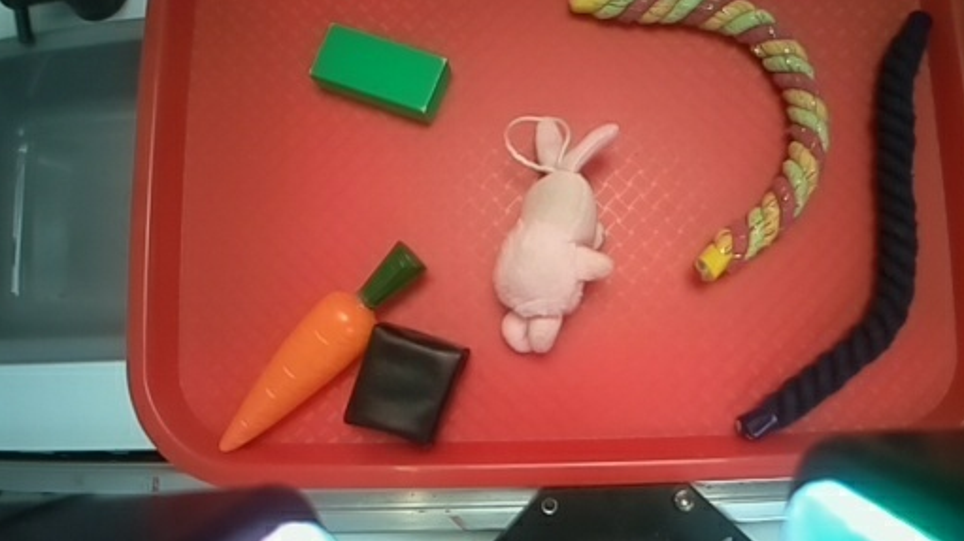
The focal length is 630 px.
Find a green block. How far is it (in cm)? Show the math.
Position in the image: (382, 74)
Endpoints: (320, 49), (442, 93)
Span in the image = √((442 - 320)² + (93 - 49)²) = 130 px
Actual span ≈ 6.3 cm
Distance = focal length × actual span / span in the image = 630 × 6.3 / 130 = 30.5 cm
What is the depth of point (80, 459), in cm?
28.4
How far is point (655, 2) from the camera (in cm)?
28.8
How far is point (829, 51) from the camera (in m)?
0.30
